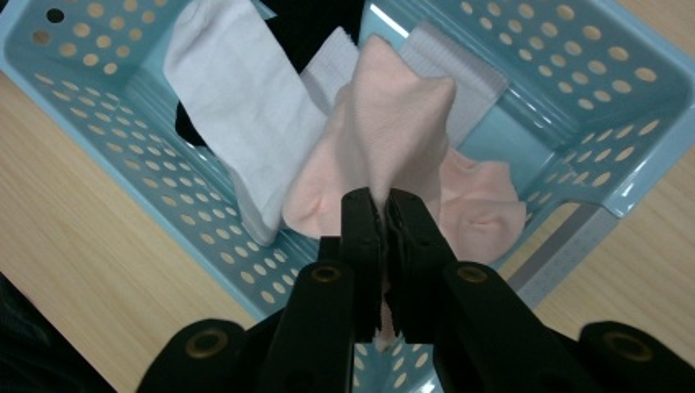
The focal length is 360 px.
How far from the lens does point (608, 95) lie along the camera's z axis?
0.184m

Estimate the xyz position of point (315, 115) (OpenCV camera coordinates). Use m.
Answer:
(-0.019, -0.048, 0.213)

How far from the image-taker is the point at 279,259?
230 millimetres

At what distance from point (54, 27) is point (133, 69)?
57 mm

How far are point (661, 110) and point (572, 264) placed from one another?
8.1 cm

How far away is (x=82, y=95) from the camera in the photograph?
0.713 feet

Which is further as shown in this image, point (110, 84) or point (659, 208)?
point (110, 84)

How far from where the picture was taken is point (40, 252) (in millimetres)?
284

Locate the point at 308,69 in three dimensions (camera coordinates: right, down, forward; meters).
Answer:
(-0.025, -0.084, 0.237)

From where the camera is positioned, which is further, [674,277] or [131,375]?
[131,375]

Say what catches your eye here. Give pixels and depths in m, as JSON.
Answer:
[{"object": "pink sock", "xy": [386, 140], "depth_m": 0.112}, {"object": "white socks", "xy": [238, 105], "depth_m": 0.237}]

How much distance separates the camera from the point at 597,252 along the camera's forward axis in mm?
226

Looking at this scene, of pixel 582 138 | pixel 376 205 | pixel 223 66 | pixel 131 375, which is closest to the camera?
pixel 376 205

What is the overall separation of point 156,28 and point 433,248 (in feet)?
0.873

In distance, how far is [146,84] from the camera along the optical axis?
264mm

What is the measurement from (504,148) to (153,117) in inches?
9.79

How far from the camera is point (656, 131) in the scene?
0.494ft

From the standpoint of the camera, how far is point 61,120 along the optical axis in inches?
7.26
